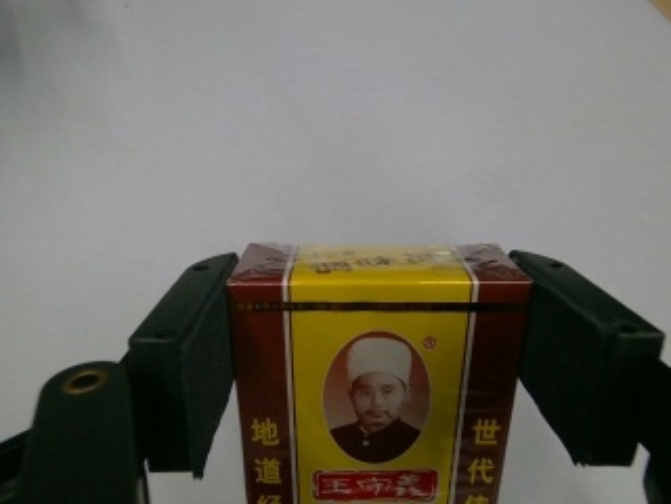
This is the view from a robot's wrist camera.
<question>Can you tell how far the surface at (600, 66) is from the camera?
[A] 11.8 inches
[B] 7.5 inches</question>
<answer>A</answer>
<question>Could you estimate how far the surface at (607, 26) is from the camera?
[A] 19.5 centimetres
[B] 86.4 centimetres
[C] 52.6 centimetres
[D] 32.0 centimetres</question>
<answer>D</answer>
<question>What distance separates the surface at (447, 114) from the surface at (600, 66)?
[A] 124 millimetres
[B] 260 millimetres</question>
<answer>A</answer>
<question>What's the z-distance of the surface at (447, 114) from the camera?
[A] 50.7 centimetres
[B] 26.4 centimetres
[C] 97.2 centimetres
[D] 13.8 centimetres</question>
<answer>B</answer>
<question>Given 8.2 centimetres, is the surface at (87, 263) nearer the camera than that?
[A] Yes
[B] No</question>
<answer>B</answer>
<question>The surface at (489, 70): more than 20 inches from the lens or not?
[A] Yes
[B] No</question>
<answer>B</answer>
